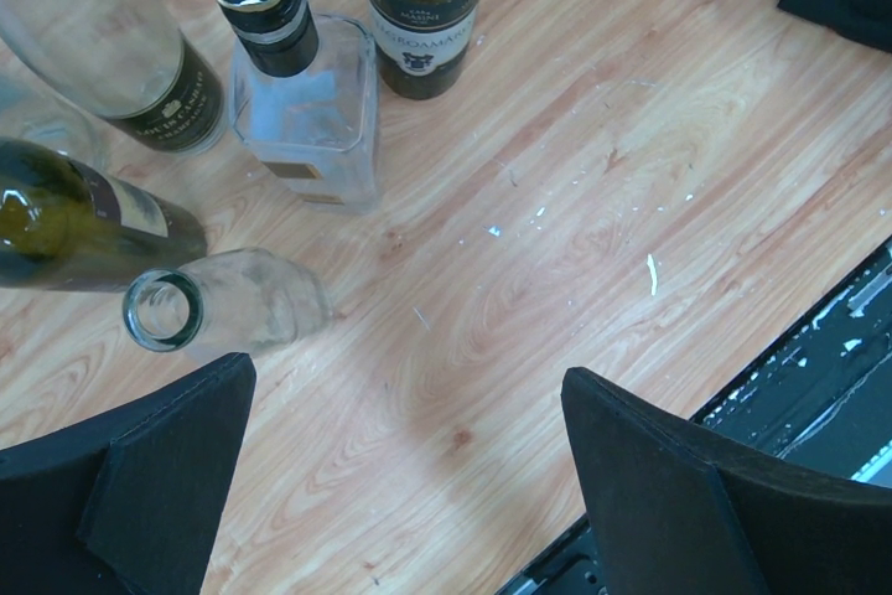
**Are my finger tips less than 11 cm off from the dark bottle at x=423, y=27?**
No.

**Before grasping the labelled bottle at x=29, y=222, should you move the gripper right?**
No.

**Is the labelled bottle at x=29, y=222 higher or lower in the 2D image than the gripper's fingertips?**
Higher.

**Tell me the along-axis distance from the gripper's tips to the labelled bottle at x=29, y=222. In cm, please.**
10.1

